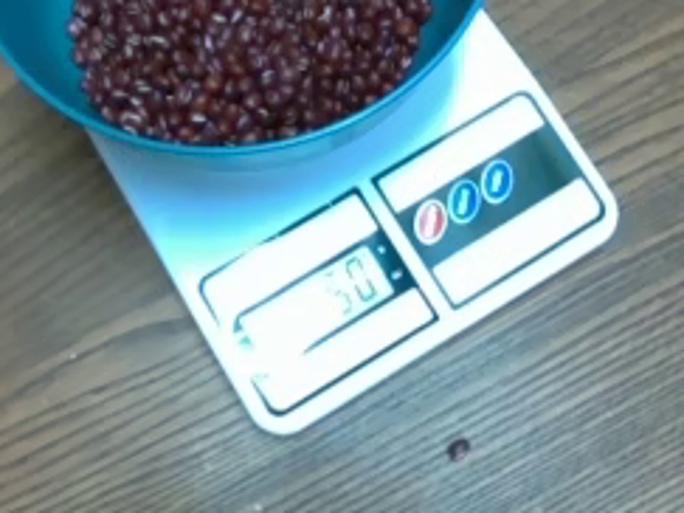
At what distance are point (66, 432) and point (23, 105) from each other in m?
0.132

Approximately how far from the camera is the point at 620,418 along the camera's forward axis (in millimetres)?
333

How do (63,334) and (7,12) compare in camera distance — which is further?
(63,334)

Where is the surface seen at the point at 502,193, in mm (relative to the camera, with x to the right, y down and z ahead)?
(57, -23, 334)

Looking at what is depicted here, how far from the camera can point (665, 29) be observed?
37.1 centimetres

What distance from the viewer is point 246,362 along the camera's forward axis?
1.050 ft

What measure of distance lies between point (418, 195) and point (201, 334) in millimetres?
95

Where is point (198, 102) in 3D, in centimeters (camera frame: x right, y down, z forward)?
(-4.9, -5.2, 30.4)

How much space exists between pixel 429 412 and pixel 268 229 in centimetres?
8.7

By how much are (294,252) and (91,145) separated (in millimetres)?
98

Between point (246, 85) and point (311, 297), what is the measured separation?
77 mm

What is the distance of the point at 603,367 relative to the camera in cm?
33.8

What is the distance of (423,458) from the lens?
33.0 centimetres

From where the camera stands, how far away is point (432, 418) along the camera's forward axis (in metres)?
0.333

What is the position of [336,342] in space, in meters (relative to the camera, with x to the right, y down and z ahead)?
(-0.003, 0.030, 0.323)

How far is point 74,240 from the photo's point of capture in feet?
1.144

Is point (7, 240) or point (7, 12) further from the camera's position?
point (7, 240)

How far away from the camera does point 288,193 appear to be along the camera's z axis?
1.082 ft

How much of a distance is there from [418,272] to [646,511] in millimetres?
113

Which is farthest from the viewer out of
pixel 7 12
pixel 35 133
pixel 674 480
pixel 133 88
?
pixel 35 133

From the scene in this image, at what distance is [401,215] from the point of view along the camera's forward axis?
331 millimetres

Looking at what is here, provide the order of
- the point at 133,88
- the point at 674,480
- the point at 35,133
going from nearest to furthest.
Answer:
the point at 133,88
the point at 674,480
the point at 35,133

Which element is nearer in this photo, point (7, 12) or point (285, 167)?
point (7, 12)
